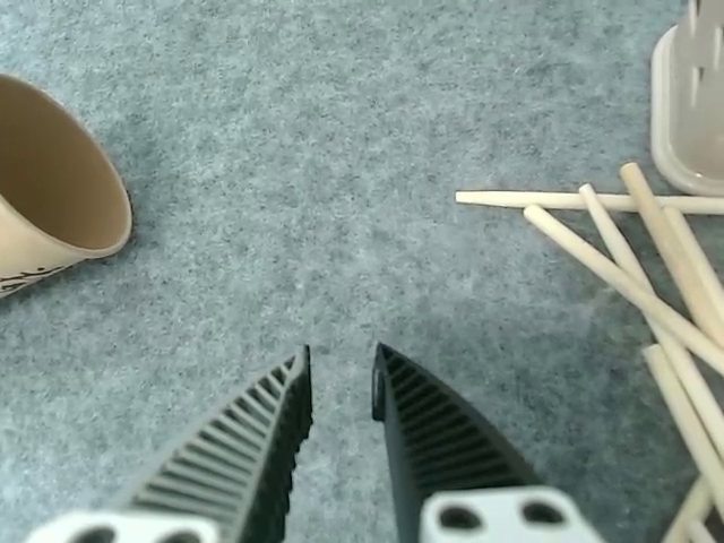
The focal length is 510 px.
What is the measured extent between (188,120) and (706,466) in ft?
0.709

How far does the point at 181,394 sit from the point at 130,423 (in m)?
0.022

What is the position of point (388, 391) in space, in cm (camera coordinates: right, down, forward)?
(0.8, 2.7, 11.2)

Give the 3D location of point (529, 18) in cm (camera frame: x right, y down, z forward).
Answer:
(6.8, -9.6, 19.7)

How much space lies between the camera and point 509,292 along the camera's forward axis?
167 mm

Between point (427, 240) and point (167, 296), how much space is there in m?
0.101

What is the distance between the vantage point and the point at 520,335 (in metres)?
0.163

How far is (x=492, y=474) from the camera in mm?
84

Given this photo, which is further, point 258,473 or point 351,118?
point 351,118

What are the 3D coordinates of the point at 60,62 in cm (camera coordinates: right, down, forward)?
(-13.5, -9.6, 23.9)

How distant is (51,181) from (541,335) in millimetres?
193

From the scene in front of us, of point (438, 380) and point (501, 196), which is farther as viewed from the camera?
point (501, 196)

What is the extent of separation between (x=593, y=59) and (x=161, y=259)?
0.179 m

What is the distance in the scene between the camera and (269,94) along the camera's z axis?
21.3 centimetres

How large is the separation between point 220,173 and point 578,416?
0.157 metres

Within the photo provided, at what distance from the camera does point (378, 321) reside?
17.3 centimetres

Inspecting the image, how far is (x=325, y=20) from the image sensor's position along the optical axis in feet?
0.708

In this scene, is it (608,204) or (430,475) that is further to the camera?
(608,204)

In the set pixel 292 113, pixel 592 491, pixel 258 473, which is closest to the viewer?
pixel 258 473

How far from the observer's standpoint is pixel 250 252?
19.4 cm

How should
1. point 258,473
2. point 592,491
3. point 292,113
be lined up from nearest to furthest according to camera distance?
point 258,473, point 592,491, point 292,113

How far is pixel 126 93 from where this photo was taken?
22.9 cm

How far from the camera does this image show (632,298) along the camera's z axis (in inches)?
5.77
